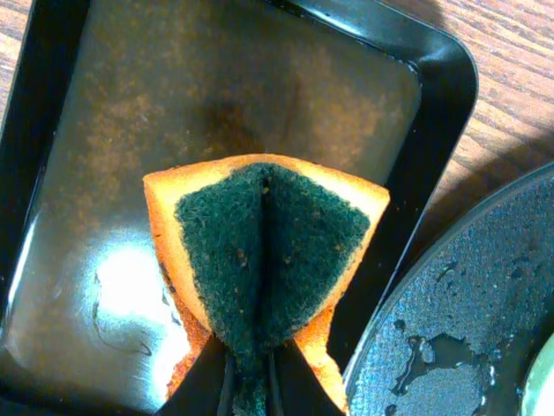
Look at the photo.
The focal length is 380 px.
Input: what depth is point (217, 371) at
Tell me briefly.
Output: 6.8 centimeters, roughly.
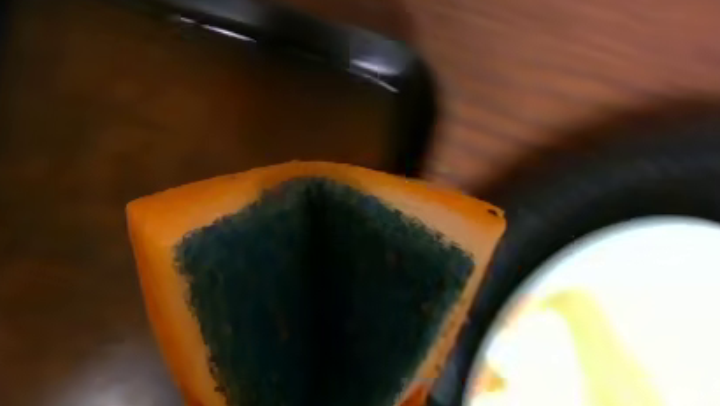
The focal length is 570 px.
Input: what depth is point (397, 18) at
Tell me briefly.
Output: 26.3 centimeters, roughly.
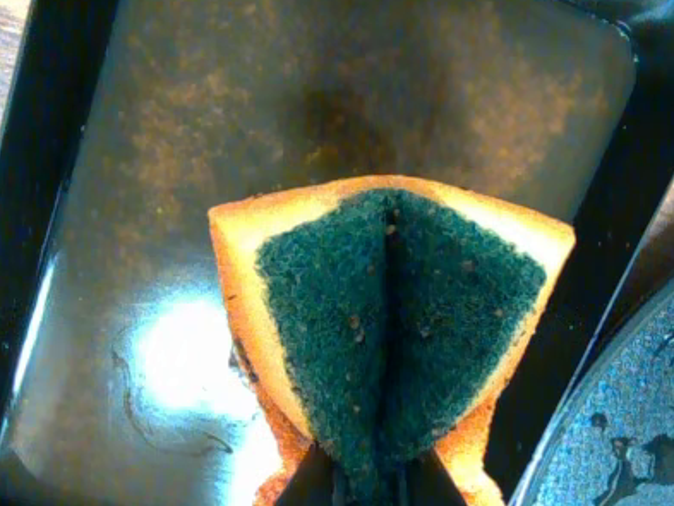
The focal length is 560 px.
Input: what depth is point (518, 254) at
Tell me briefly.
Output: 7.7 centimeters, roughly.
